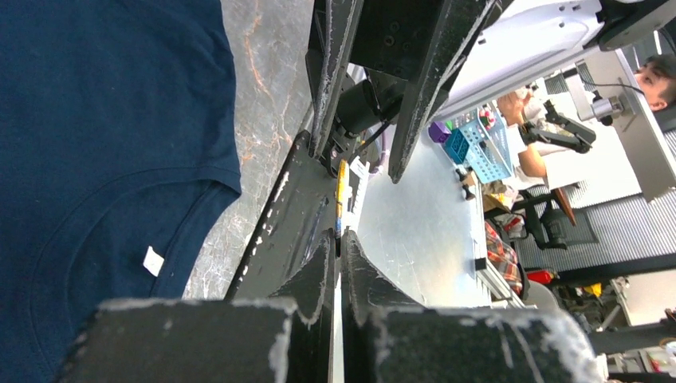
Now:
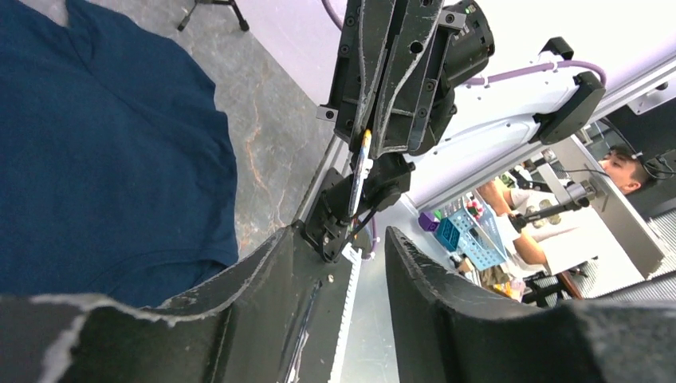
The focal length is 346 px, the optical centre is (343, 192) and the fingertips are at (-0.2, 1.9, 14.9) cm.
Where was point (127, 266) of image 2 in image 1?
[116, 188]
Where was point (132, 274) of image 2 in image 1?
[124, 197]
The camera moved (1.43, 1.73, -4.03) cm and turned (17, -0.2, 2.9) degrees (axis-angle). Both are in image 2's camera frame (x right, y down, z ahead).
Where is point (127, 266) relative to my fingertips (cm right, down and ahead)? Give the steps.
In image 1: (116, 188)
Lens distortion: small
Without the rotation = (116, 188) rotated by (-17, 0.2, -2.9) degrees = (110, 306)
Shift in y = 306 - 266 = 40 px
Pixels from centre = 306 - 192 = 114 px
Depth = (focal length * move down - pixels from centre * move ahead) / shift = (346 * 1.73 - 114 * (-4.03)) / 40 = (598.58 - (-459.42)) / 40 = 1058 / 40 = 26.4 cm
Right of the camera ~ -16.7 cm
Down from the camera ~ 5.7 cm
Offset = (right, down, depth) - fingertips = (-16.7, 5.7, 26.4) - (-0.2, 1.9, 14.9) = (-16.5, 3.8, 11.5) cm
Would the fingertips close on that exact spot? no
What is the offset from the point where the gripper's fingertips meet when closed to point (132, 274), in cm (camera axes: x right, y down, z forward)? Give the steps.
In image 1: (124, 197)
Lens distortion: small
Without the rotation = (124, 197) rotated by (-17, 0.2, -2.9) degrees = (117, 315)
Shift in y = 315 - 274 = 41 px
Pixels from centre = 315 - 192 = 123 px
Depth = (focal length * move down - pixels from centre * move ahead) / shift = (346 * 1.73 - 123 * (-4.03)) / 41 = (598.58 - (-495.69)) / 41 = 1094.27 / 41 = 26.7 cm
Right of the camera ~ -16.4 cm
Down from the camera ~ 6.4 cm
Offset = (right, down, depth) - fingertips = (-16.4, 6.4, 26.7) - (-0.2, 1.9, 14.9) = (-16.2, 4.5, 11.8) cm
Would the fingertips close on that exact spot? no
